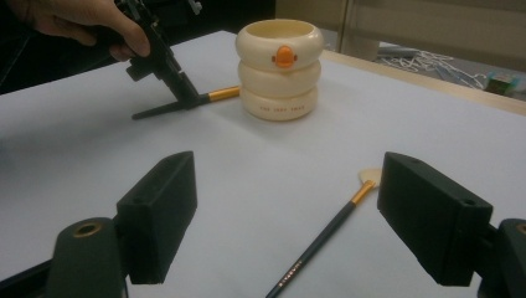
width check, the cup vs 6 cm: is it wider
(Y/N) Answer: Y
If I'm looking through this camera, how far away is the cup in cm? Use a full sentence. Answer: From the viewpoint of this photo, the cup is 28.7 cm away.
